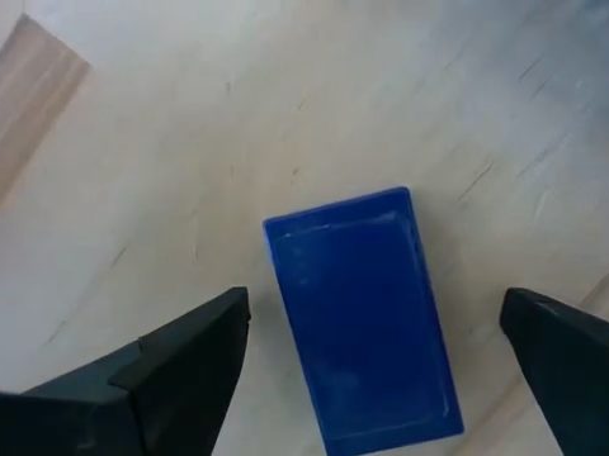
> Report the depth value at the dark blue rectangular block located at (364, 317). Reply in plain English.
9 centimetres from the camera.
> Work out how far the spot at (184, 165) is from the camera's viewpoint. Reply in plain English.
The spot at (184, 165) sits about 11 centimetres away.
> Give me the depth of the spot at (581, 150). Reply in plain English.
I'd estimate 9 centimetres.
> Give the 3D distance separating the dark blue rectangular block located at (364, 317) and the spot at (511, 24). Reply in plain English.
~7 centimetres
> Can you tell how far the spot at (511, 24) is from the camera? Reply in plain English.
Somewhere near 9 centimetres.
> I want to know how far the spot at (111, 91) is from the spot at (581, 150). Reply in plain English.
About 11 centimetres, straight-line.
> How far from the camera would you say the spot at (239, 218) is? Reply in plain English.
Maybe 11 centimetres.
